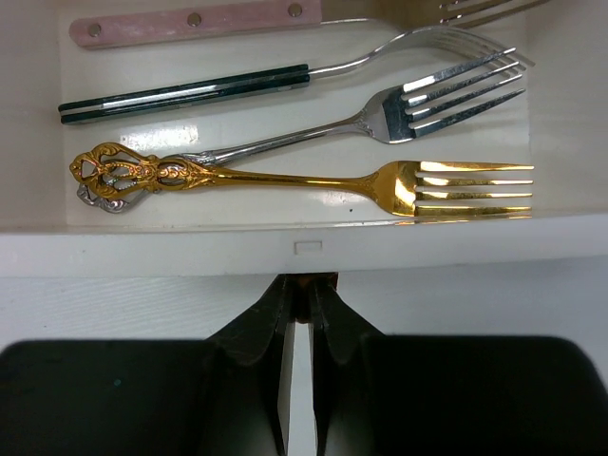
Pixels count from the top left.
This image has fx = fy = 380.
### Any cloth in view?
No.

### Depth to pixel (316, 86), please. Answer in cm. Leave out the unit.
17.3

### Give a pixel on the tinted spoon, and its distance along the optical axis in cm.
Tinted spoon not visible.

### The green-handled fork @ (190, 90) closer than 8.7 centimetres to the lens?
No.

### What's the depth to the gold fork @ (314, 179), in cm? Leave out the unit.
17.5

### Check whether the camera can see a silver fork.
Yes.

